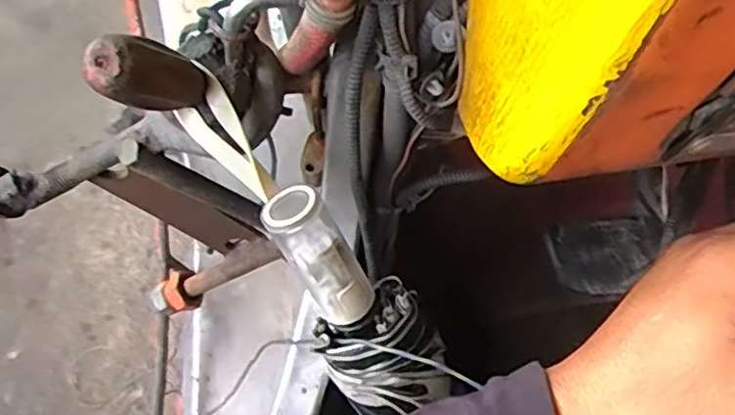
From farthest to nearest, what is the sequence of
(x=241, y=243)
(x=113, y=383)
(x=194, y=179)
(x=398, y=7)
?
1. (x=113, y=383)
2. (x=241, y=243)
3. (x=194, y=179)
4. (x=398, y=7)

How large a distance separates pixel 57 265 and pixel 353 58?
1.224 m

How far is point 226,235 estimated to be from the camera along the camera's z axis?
0.468 metres

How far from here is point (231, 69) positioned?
30.1cm

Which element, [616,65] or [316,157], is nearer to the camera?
[616,65]

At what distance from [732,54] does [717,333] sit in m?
0.098

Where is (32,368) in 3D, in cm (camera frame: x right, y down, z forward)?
(-63.3, 30.4, 120.5)

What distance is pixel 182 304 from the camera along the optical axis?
502 mm

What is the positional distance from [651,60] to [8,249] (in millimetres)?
1427

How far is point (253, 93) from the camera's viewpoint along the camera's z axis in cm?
32.1

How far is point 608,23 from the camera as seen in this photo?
171mm

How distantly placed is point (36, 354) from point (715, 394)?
1282 mm

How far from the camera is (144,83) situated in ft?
0.812

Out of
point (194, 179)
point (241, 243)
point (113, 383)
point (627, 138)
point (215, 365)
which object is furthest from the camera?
point (113, 383)

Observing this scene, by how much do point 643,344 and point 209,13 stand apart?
23.9 centimetres

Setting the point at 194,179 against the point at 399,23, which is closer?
the point at 399,23

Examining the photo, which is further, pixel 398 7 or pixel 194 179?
pixel 194 179

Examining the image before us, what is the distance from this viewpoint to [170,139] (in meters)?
0.338

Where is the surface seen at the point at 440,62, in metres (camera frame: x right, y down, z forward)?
(0.037, -0.074, 0.324)

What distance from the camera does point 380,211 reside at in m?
0.415

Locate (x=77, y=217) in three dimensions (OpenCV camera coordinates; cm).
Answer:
(-63.9, 2.3, 140.6)

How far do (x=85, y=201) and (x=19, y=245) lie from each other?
0.159 meters

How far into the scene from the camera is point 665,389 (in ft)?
0.738
